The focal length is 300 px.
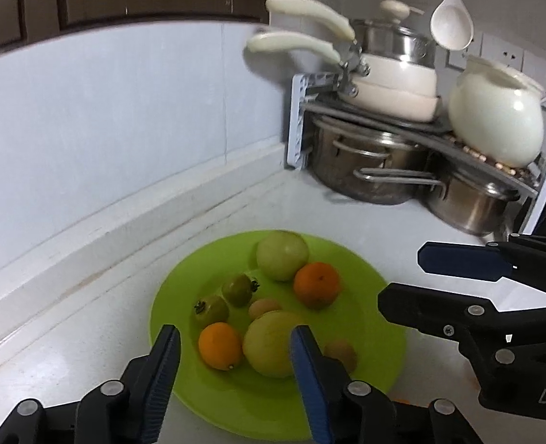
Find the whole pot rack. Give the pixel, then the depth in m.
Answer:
[399, 122], 0.371 m

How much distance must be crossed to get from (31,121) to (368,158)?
395mm

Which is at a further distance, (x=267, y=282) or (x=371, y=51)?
(x=371, y=51)

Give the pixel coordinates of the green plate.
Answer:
(374, 315)

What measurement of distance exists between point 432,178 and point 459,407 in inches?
12.46

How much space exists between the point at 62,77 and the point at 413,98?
41.4 cm

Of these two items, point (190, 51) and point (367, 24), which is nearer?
point (190, 51)

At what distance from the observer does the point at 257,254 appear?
277 mm

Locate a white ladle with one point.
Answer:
[452, 15]

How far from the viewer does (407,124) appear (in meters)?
0.37

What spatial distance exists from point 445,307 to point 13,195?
1.024 ft

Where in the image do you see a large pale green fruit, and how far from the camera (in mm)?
[270,349], 183 mm

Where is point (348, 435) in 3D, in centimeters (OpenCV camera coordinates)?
(2.2, 5.4, 6.1)

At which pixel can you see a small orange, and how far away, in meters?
[220, 345], 0.194 meters

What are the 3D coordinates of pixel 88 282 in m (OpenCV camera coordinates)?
(-0.196, 0.061, 0.269)

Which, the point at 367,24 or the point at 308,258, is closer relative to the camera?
the point at 308,258

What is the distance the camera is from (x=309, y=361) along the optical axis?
92 millimetres

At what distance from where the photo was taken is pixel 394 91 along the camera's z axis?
0.36m

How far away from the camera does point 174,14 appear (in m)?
0.31

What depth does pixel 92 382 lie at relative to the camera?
18.0cm

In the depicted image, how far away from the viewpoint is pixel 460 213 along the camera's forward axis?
396 millimetres

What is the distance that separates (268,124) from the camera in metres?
0.46
